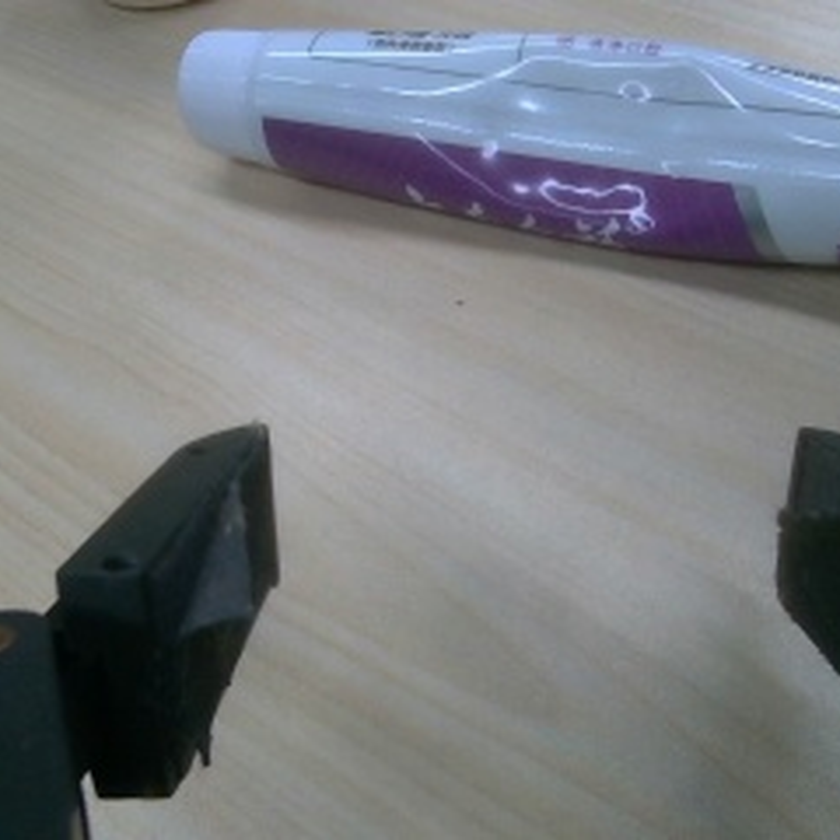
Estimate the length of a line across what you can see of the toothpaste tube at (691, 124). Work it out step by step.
Actual size ≈ 3.7 cm
Endpoints: (677, 253), (701, 48)
Apparent size = √((701 − 677)² + (253 − 48)²) = 206 px
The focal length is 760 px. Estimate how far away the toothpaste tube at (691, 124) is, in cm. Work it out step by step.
Depth = focal length × actual size ÷ apparent size = 760 × 3.7 ÷ 206 = 13.7 cm
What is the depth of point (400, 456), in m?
0.144
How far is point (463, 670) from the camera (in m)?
0.124
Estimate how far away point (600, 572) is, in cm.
12.8
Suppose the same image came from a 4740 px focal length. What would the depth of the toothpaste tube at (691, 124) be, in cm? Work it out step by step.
Depth = focal length × actual size ÷ apparent size = 4740 × 3.7 ÷ 206 = 85.1 cm
